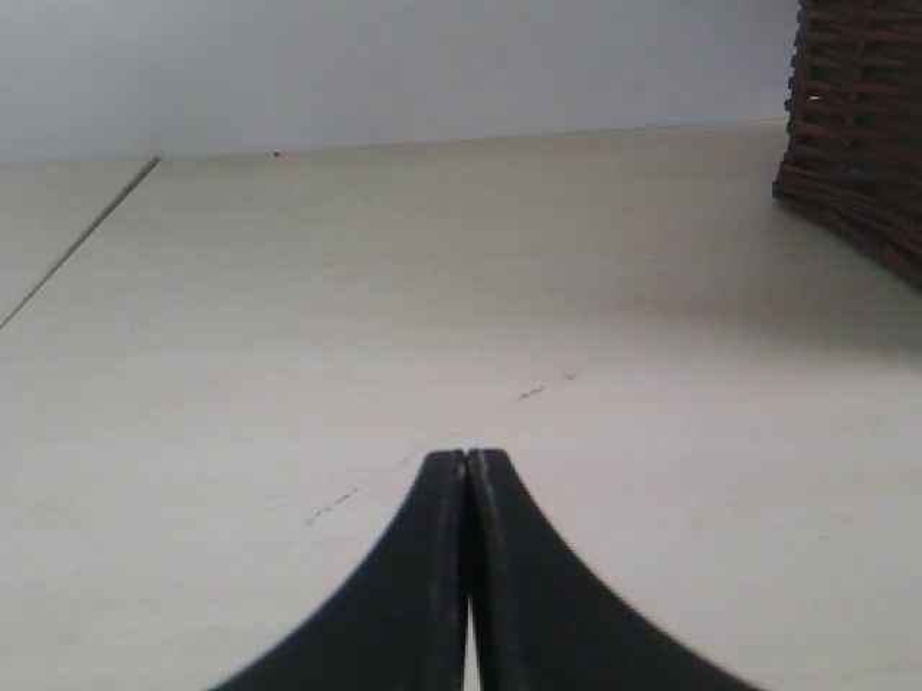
<question>Do I correct left or right to get aligned with the wicker basket at column 850, row 173?
Options: right | left</question>
<answer>right</answer>
<question>Find the distance between the wicker basket at column 850, row 173 and the camera.
Options: 2.303 m | 0.442 m | 1.329 m | 0.767 m</question>
<answer>0.442 m</answer>
